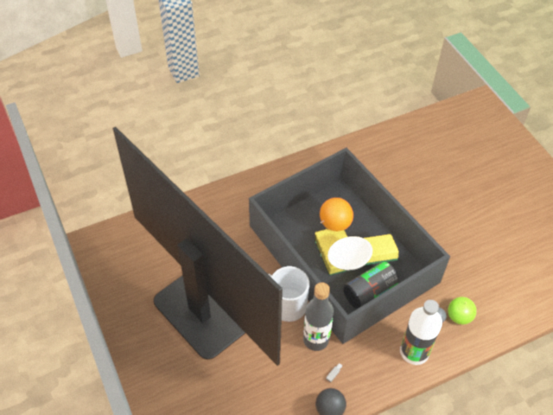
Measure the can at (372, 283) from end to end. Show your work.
Physical span: about 13.1 cm
Endpoints: (347, 299), (394, 270)
Apparent span = sqrt((394 - 347)^2 + (299 - 270)^2) = 55 px
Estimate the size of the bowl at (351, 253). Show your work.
Physical span: about 10.2 cm
Endpoints: (328, 253), (371, 253)
Apparent span = 371 - 328 = 43 px
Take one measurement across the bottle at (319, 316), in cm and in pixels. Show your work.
Physical span: about 5.7 cm
Endpoints: (305, 315), (331, 318)
Apparent span = sqrt((331 - 305)^2 + (318 - 315)^2) = 26 px
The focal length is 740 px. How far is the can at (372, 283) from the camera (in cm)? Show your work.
Depth = focal length * physical span / apparent span = 740 * 13.1 / 55 = 176.3 cm
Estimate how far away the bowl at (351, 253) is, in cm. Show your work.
Depth = focal length * physical span / apparent span = 740 * 10.2 / 43 = 175.5 cm
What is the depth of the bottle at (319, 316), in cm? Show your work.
Depth = focal length * physical span / apparent span = 740 * 5.7 / 26 = 162.2 cm
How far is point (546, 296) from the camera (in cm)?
178.2
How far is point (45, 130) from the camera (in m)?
3.157
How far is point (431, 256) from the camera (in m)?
1.762
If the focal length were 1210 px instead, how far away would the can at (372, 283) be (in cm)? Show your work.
Depth = focal length * physical span / apparent span = 1210 * 13.1 / 55 = 288.2 cm
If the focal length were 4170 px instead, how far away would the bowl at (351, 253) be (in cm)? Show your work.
Depth = focal length * physical span / apparent span = 4170 * 10.2 / 43 = 989.2 cm
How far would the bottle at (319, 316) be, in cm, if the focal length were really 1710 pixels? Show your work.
Depth = focal length * physical span / apparent span = 1710 * 5.7 / 26 = 374.9 cm
